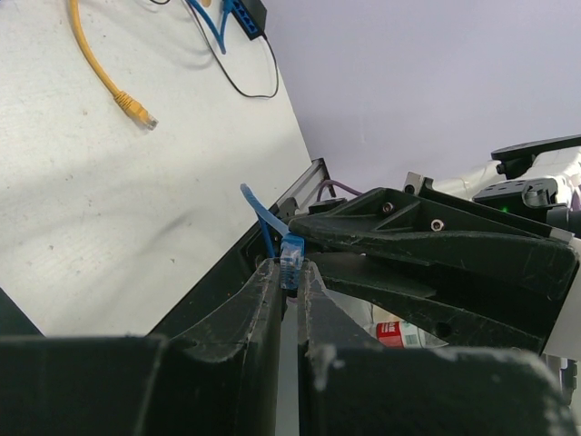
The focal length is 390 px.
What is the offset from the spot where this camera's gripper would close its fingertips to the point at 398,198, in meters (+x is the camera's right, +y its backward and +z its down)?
(0.059, -0.064, -0.029)

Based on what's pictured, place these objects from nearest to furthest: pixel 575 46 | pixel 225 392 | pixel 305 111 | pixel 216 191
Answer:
1. pixel 225 392
2. pixel 216 191
3. pixel 575 46
4. pixel 305 111

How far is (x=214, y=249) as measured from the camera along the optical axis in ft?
1.530

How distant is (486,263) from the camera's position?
169mm

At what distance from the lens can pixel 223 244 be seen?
0.483m

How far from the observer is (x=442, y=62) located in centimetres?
70.1

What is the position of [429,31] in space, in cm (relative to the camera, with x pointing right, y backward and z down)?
(24.7, -68.8, -33.1)

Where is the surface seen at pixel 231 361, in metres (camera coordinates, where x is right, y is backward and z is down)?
(-0.008, -0.052, 0.019)

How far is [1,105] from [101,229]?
0.112 meters

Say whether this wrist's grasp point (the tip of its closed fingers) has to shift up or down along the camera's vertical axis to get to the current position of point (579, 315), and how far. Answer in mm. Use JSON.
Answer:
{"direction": "down", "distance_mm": 25}

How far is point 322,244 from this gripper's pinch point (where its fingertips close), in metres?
0.024

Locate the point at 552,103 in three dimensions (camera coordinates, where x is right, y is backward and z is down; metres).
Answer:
(0.462, -0.673, -0.202)

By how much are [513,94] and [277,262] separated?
71.6 centimetres

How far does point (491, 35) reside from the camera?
0.662m

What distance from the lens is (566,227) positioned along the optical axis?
0.764 feet

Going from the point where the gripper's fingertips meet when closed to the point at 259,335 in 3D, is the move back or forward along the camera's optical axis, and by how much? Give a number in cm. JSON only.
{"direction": "back", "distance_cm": 6.9}

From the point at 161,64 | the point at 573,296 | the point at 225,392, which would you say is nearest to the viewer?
the point at 225,392

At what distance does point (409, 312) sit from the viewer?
7.03 inches

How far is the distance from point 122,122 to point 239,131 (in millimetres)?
213

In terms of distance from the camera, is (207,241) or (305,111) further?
(305,111)

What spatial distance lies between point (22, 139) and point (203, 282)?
21.8cm

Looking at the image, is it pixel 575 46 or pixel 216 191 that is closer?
pixel 216 191

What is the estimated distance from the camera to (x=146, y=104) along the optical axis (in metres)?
0.410

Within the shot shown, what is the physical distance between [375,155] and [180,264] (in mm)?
523

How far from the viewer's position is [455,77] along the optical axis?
0.704m

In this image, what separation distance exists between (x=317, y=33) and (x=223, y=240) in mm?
477
